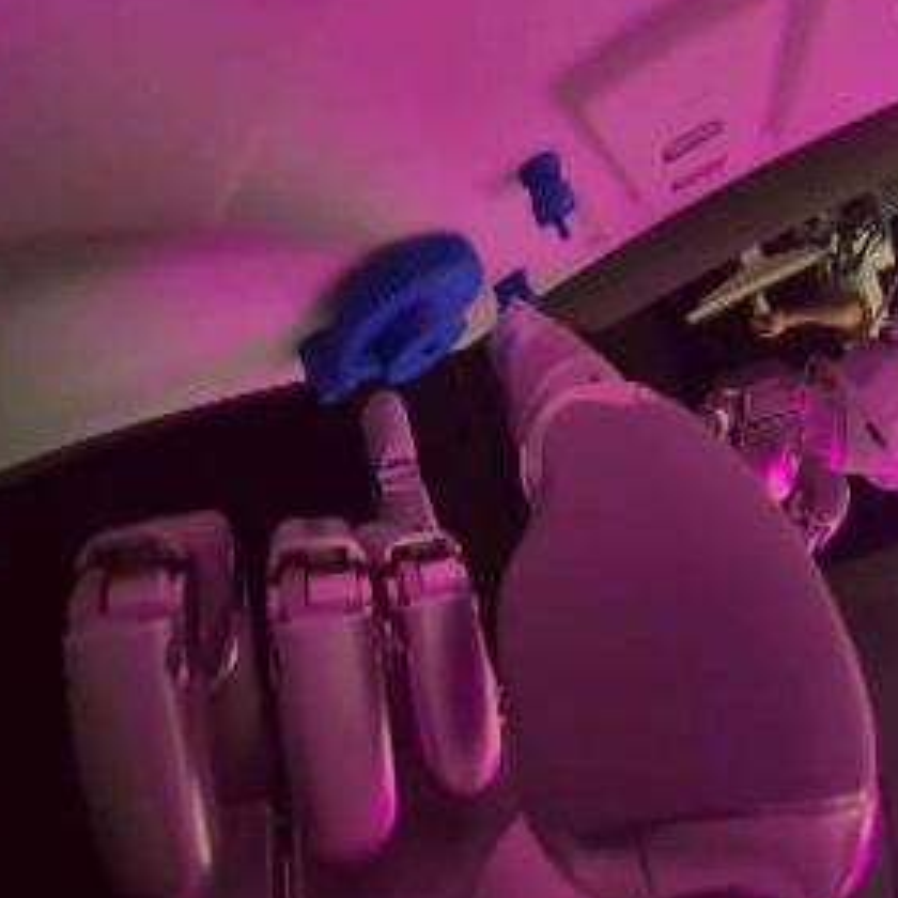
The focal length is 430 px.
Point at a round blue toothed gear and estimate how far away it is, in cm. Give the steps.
Location: (412, 299)
Opposite edges: (315, 386), (473, 251)
Size in pixels = sqrt((473 - 315)^2 + (386 - 251)^2) = 208 px
Real size: about 7.5 cm
Distance = focal length * real size / size in pixels = 430 * 7.5 / 208 = 15.5 cm
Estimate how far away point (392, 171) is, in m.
0.095
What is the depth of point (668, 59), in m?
0.084
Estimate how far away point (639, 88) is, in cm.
9.4
